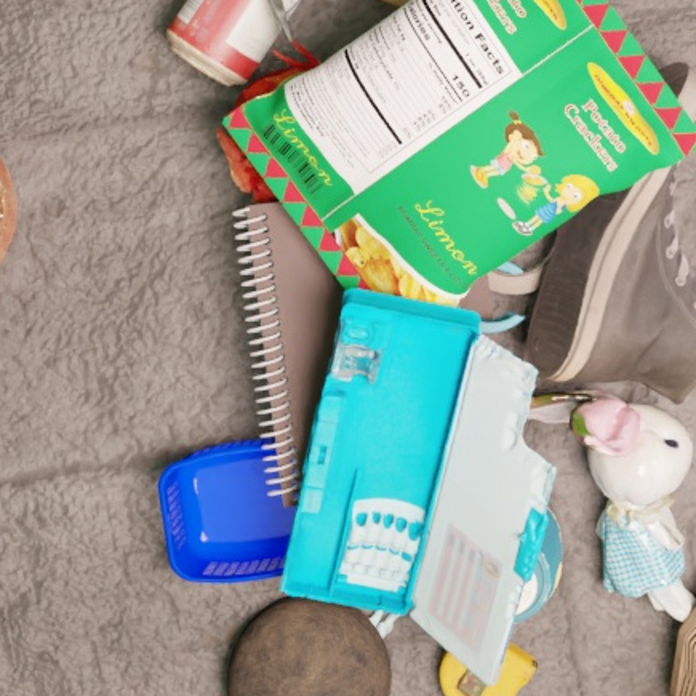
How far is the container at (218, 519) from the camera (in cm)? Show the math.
Opposite edges: (227, 443), (227, 583)
Physical size ≈ 10.1 cm
Size in the image = 583 - 443 = 140 px
Focal length ≈ 1470 px
Depth = focal length × physical size / size in the image = 1470 × 10.1 / 140 = 106.0 cm
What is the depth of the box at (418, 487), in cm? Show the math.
Opposite edges: (467, 309), (397, 614)
Physical size ≈ 20.6 cm
Size in the image = √((467 - 397)² + (614 - 309)²) = 313 px
Depth = focal length × physical size / size in the image = 1470 × 20.6 / 313 = 96.7 cm
